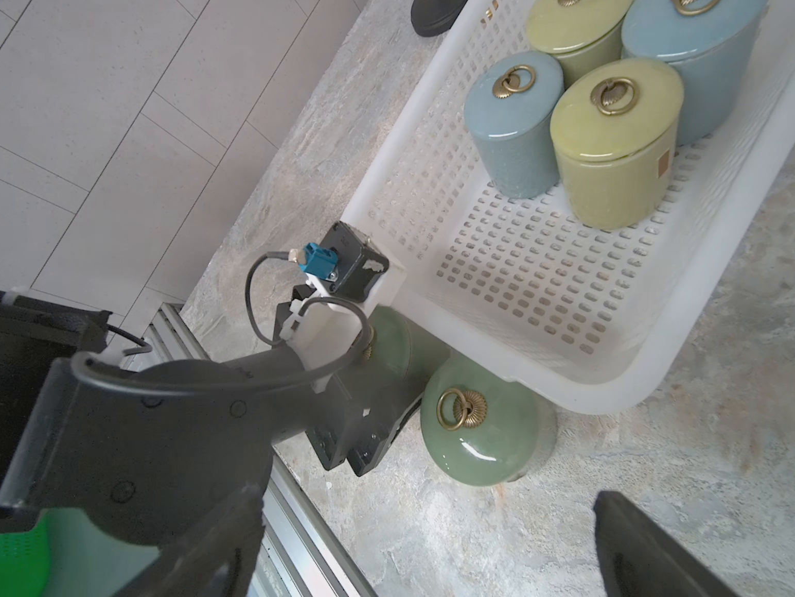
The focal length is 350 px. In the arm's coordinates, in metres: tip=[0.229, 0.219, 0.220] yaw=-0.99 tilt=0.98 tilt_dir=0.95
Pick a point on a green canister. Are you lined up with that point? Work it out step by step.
Green canister: pixel (487, 422)
Where the gripper would land if lowered vertically: (558, 484)
Error right in the image ≈ -0.022 m
Error up in the image ≈ 0.034 m
Image right, in the arm's axes = (cos(yaw), sin(yaw)) = (cos(-0.99), sin(-0.99)) = (0.549, -0.836)
Image up, in the arm's axes = (-sin(yaw), cos(yaw)) = (0.836, 0.549)
Move = error right * image right + error up * image up = -0.022 * (0.549, -0.836) + 0.034 * (0.836, 0.549) = (0.016, 0.037) m
Target = tip + move = (0.229, 0.219) + (0.016, 0.037) = (0.245, 0.256) m
Distance to move = sqrt(0.016^2 + 0.037^2) = 0.040 m
Lined up (within 0.02 m)? 0.040 >= 0.02, so no
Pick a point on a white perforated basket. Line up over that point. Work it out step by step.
White perforated basket: pixel (572, 306)
Where the gripper would land if lowered vertically: (558, 484)
Error right in the image ≈ 0.031 m
Error up in the image ≈ 0.131 m
Image right, in the arm's axes = (cos(yaw), sin(yaw)) = (cos(-0.99), sin(-0.99)) = (0.549, -0.836)
Image up, in the arm's axes = (-sin(yaw), cos(yaw)) = (0.836, 0.549)
Move = error right * image right + error up * image up = 0.031 * (0.549, -0.836) + 0.131 * (0.836, 0.549) = (0.127, 0.046) m
Target = tip + move = (0.229, 0.219) + (0.127, 0.046) = (0.356, 0.265) m
Distance to move = sqrt(0.127^2 + 0.046^2) = 0.135 m
Lined up before moving (within 0.02 m)? 0.135 >= 0.02, so no
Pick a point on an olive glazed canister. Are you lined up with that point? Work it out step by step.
Olive glazed canister: pixel (614, 119)
Where the gripper would land if lowered vertically: (558, 484)
Error right in the image ≈ 0.081 m
Error up in the image ≈ 0.207 m
Image right, in the arm's axes = (cos(yaw), sin(yaw)) = (cos(-0.99), sin(-0.99)) = (0.549, -0.836)
Image up, in the arm's axes = (-sin(yaw), cos(yaw)) = (0.836, 0.549)
Move = error right * image right + error up * image up = 0.081 * (0.549, -0.836) + 0.207 * (0.836, 0.549) = (0.218, 0.046) m
Target = tip + move = (0.229, 0.219) + (0.218, 0.046) = (0.447, 0.265) m
Distance to move = sqrt(0.218^2 + 0.046^2) = 0.223 m
Lined up (within 0.02 m)? 0.223 >= 0.02, so no
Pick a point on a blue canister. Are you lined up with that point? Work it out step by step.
Blue canister: pixel (693, 20)
Where the gripper would land if lowered vertically: (558, 484)
Error right in the image ≈ 0.136 m
Error up in the image ≈ 0.256 m
Image right, in the arm's axes = (cos(yaw), sin(yaw)) = (cos(-0.99), sin(-0.99)) = (0.549, -0.836)
Image up, in the arm's axes = (-sin(yaw), cos(yaw)) = (0.836, 0.549)
Move = error right * image right + error up * image up = 0.136 * (0.549, -0.836) + 0.256 * (0.836, 0.549) = (0.289, 0.027) m
Target = tip + move = (0.229, 0.219) + (0.289, 0.027) = (0.518, 0.246) m
Distance to move = sqrt(0.289^2 + 0.027^2) = 0.290 m
Lined up (within 0.02 m)? 0.290 >= 0.02, so no
